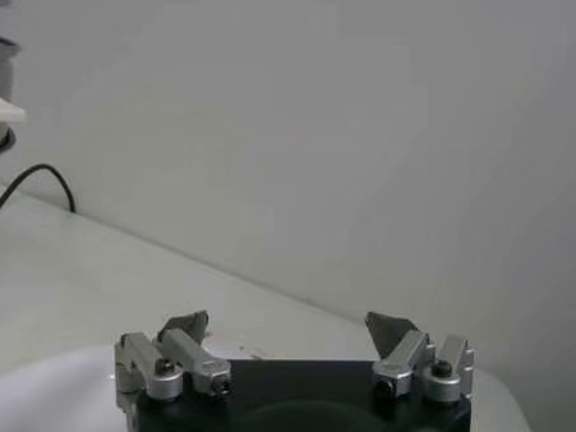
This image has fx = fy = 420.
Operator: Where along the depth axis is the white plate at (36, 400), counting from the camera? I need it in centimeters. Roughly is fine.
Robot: 26
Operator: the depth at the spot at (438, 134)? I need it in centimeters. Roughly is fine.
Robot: 48
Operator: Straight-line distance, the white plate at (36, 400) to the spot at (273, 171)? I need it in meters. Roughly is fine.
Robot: 0.35
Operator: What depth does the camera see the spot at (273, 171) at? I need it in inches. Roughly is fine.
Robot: 21
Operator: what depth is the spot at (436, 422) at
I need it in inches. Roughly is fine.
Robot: 5
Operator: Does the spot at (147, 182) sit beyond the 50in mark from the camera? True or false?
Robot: False
